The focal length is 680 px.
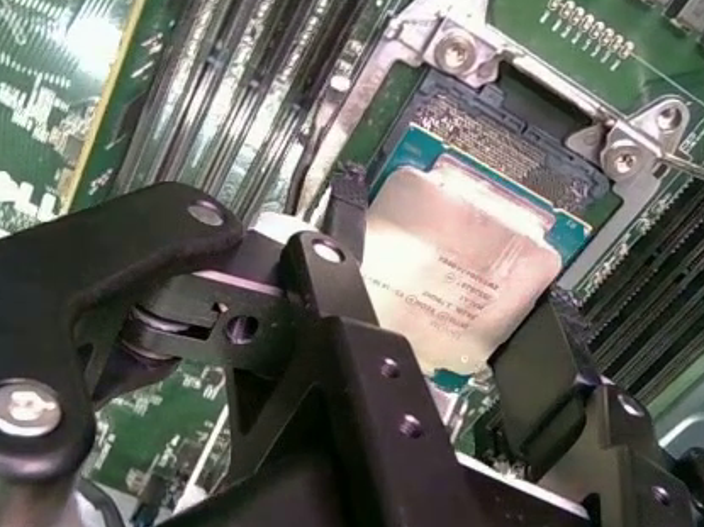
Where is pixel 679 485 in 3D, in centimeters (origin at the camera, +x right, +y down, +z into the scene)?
(4.8, 3.2, 9.3)

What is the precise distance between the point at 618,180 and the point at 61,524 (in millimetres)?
138

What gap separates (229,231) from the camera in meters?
0.107

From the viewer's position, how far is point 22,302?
0.241 ft

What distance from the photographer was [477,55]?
5.68 inches

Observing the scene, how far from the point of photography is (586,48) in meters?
0.147

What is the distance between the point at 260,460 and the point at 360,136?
0.288 feet

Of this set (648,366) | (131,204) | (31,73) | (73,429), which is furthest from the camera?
(648,366)

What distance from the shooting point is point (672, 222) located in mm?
163

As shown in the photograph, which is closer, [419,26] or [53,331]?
[53,331]

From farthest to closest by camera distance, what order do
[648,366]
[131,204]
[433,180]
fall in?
[648,366], [433,180], [131,204]

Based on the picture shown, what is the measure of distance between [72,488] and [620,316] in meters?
0.153

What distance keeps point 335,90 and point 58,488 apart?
113 millimetres

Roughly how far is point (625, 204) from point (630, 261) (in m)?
0.018

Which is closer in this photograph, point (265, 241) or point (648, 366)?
point (265, 241)

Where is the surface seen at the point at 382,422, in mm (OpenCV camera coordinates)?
(3, 18, 74)

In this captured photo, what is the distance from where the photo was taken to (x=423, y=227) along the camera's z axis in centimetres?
13.9

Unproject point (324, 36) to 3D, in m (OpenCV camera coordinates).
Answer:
(-0.006, -0.048, 0.148)

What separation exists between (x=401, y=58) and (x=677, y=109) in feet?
0.211

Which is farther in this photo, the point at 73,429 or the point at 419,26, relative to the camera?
the point at 419,26

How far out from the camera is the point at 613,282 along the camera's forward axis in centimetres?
17.5

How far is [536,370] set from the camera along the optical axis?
135mm

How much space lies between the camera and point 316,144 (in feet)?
0.526
